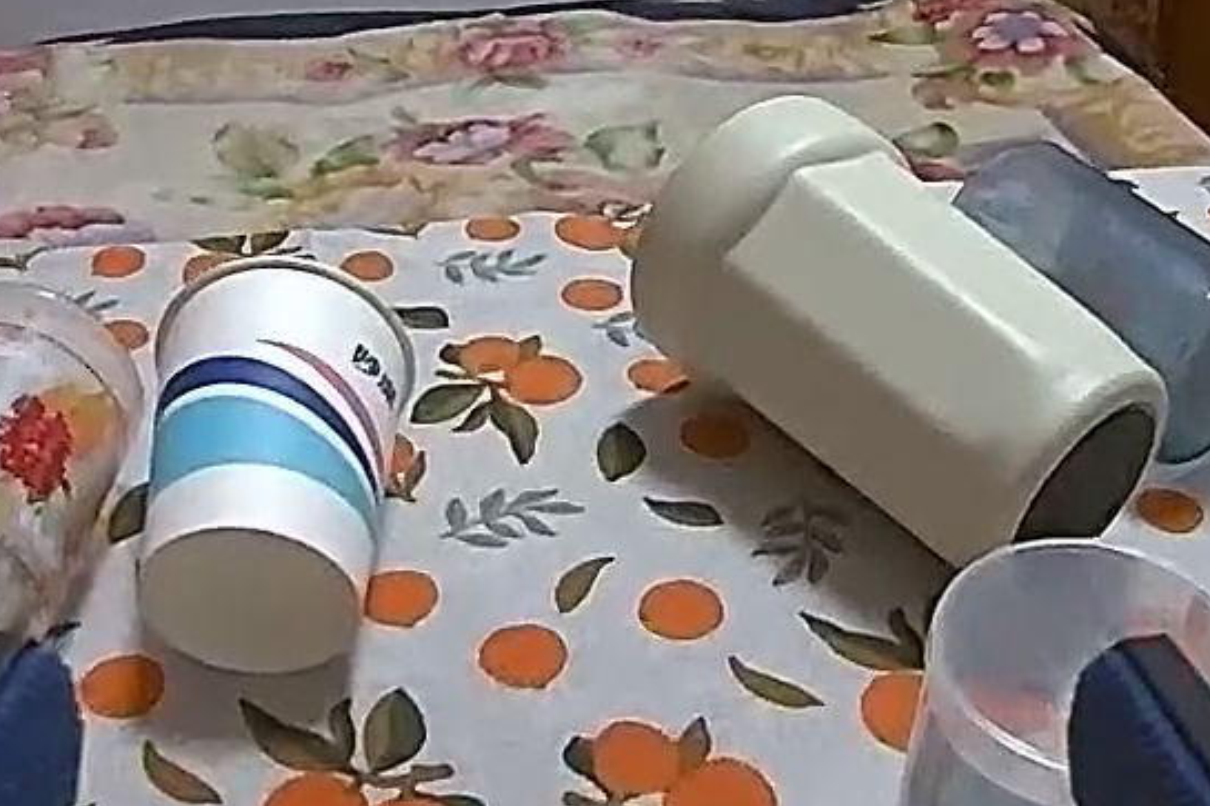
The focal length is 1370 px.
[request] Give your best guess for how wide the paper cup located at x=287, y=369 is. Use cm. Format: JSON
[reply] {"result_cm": 5}
